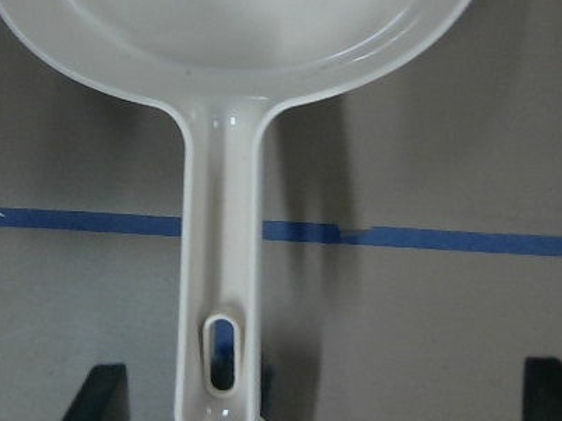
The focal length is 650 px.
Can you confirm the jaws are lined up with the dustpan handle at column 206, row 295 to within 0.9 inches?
No.
